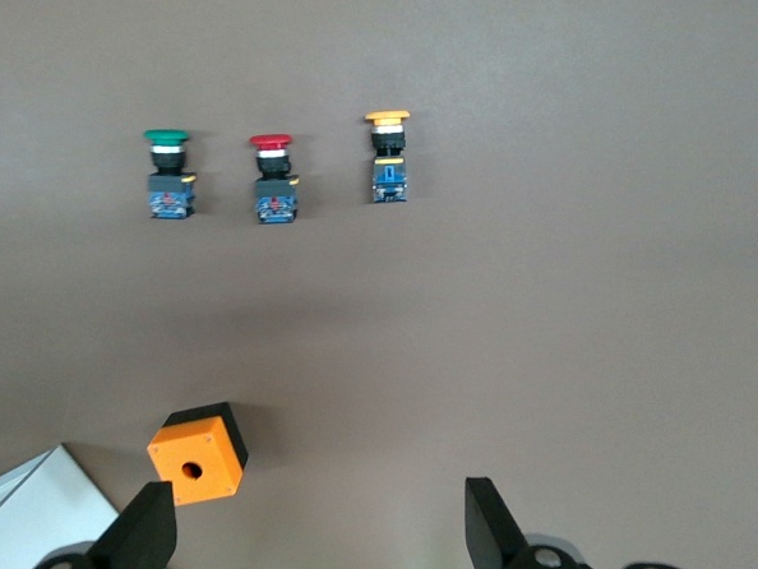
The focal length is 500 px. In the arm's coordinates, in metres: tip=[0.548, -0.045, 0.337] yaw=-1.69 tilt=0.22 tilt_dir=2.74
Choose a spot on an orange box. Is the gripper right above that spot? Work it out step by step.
Orange box: pixel (198, 452)
Going straight down, the gripper lands at: (359, 256)
Error right in the picture ~ -0.162 m
Error up in the picture ~ -0.189 m
Picture right, in the arm's axes = (cos(yaw), sin(yaw)) = (cos(-1.69), sin(-1.69)) = (-0.119, -0.993)
Picture up, in the arm's axes = (-sin(yaw), cos(yaw)) = (0.993, -0.119)
Move = error right * picture right + error up * picture up = -0.162 * (-0.119, -0.993) + (-0.189) * (0.993, -0.119) = (-0.168, 0.183) m
New position = tip + move = (0.548, -0.045) + (-0.168, 0.183) = (0.380, 0.138) m
Length of the move = sqrt((-0.168)**2 + 0.183**2) = 0.248 m
Lined up (within 0.02 m)? 0.248 >= 0.02, so no
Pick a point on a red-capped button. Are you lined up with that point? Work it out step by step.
Red-capped button: pixel (266, 140)
Going straight down, the gripper lands at: (359, 256)
Error right in the picture ~ -0.080 m
Error up in the picture ~ 0.111 m
Picture right, in the arm's axes = (cos(yaw), sin(yaw)) = (cos(-1.69), sin(-1.69)) = (-0.119, -0.993)
Picture up, in the arm's axes = (-sin(yaw), cos(yaw)) = (0.993, -0.119)
Move = error right * picture right + error up * picture up = -0.080 * (-0.119, -0.993) + 0.111 * (0.993, -0.119) = (0.120, 0.066) m
New position = tip + move = (0.548, -0.045) + (0.120, 0.066) = (0.668, 0.021) m
Length of the move = sqrt(0.120**2 + 0.066**2) = 0.137 m
Lined up (within 0.02 m)? 0.137 >= 0.02, so no
